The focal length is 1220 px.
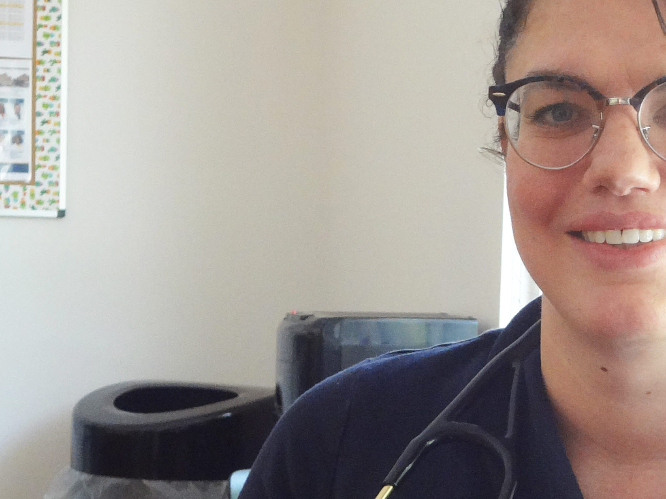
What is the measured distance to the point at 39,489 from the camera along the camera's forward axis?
144 inches

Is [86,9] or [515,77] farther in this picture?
[86,9]

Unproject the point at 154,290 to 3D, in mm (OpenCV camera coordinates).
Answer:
(-538, 127, 3747)

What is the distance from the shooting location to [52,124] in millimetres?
3672

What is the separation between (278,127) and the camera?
3842 millimetres

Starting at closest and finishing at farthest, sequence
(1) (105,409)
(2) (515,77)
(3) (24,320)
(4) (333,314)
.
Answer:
(2) (515,77) → (4) (333,314) → (1) (105,409) → (3) (24,320)

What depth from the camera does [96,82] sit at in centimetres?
372

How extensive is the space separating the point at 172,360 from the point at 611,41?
2995 millimetres

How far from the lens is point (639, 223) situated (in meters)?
0.86

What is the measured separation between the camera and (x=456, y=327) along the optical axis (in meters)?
2.49

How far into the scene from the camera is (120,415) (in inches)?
117

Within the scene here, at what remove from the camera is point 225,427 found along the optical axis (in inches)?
114

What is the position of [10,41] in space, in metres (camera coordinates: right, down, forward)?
(-0.93, -0.60, 3.66)

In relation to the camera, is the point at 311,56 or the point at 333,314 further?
the point at 311,56

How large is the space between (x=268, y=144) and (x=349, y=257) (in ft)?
1.64

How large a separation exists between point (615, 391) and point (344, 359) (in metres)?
1.55

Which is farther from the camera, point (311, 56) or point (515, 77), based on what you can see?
point (311, 56)

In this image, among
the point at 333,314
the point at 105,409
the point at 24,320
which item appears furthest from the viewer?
the point at 24,320

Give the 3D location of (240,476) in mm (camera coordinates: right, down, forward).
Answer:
(-151, 373, 1988)

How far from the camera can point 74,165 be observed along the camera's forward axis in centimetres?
370

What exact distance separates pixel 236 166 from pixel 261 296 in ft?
1.34

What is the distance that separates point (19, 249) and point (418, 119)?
134cm

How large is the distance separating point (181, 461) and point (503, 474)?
6.62 ft
